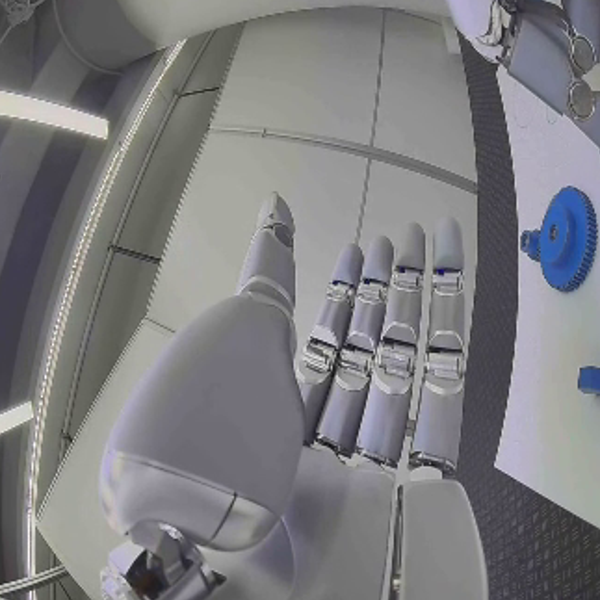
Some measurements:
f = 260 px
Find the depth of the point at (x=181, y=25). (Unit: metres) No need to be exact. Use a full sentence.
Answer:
The camera sees the point at (x=181, y=25) at a depth of 1.12 m.
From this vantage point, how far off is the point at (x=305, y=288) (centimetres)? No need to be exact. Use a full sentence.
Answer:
The range from the camera to the point at (x=305, y=288) is 97 cm.
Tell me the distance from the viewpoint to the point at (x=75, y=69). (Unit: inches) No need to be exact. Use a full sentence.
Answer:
Looking through the camera, the point at (x=75, y=69) is about 48 in away.
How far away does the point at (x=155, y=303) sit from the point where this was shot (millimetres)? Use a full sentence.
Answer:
The point at (x=155, y=303) appears at a camera distance of 1081 mm.
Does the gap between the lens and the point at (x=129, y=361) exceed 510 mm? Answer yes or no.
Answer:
Yes.
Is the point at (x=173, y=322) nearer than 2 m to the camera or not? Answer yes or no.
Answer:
Yes.
